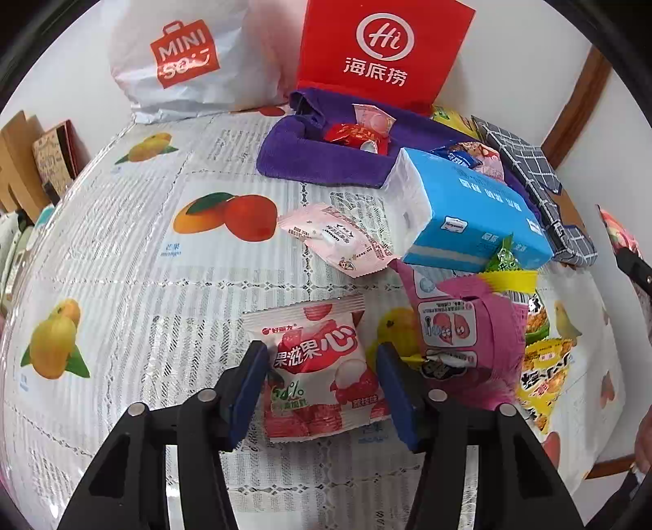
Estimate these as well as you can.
Hauling the blue tissue pack near x=451, y=216 over to the pink wrapper near x=336, y=238, which side of the blue tissue pack near x=451, y=216 is the leading side, left or right?
left
Suppose the blue tissue pack near x=451, y=216 and the magenta pouch near x=472, y=337 were aligned directly in front of the lens, one behind the other. Which would hide the other, the magenta pouch near x=472, y=337 or the blue tissue pack near x=451, y=216?
the magenta pouch
To slide the blue tissue pack near x=451, y=216 away from the pink wrapper near x=336, y=238, which way should I push it, right or left, from the camera's view?
right
If the gripper is at the image centre, which way, right or left, must it move in the image to get away from the magenta pouch near x=472, y=337?
left
Going by the picture, should the magenta pouch near x=472, y=337 be shifted right or left to make it less off-centre?
left
Using a camera frame where z increases straight out from the lens, is the z value of the blue tissue pack near x=451, y=216 smaller than that of the magenta pouch near x=472, y=337?
no
